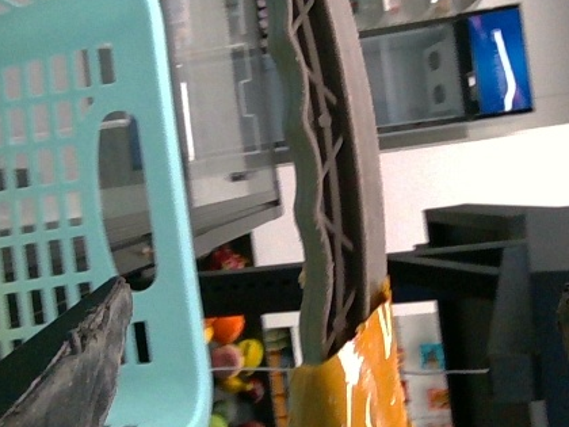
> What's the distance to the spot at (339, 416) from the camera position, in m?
It's roughly 0.111 m from the lens.
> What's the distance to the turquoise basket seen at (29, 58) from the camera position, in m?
It's roughly 0.330 m from the lens.
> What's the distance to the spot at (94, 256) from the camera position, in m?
It's roughly 0.334 m from the lens.
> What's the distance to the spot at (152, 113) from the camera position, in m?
It's roughly 0.328 m from the lens.
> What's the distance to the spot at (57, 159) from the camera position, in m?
It's roughly 0.333 m from the lens.
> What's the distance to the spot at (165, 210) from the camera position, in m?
It's roughly 0.331 m from the lens.
